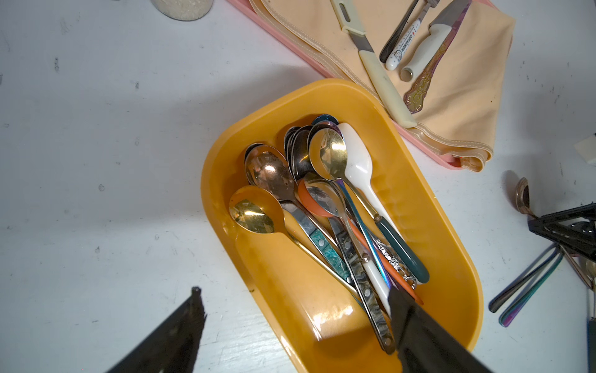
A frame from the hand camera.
Seen from the camera, the teal handle at pixel (413, 262) lies at a depth of 219 mm.
Measured sideways from the fingers, the position of the teal handle at pixel (413, 262) is 122 mm right.
